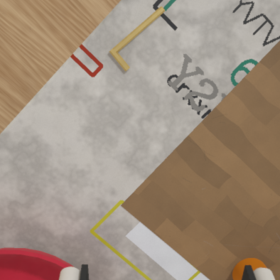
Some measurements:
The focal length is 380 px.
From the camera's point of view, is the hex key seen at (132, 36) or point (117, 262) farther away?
point (117, 262)
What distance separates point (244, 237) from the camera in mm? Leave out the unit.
309
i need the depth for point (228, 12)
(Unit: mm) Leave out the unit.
268
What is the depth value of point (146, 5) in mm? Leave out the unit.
262
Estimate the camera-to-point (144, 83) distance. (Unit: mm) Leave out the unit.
274
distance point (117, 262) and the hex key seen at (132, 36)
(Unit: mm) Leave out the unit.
175
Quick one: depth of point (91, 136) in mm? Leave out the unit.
280
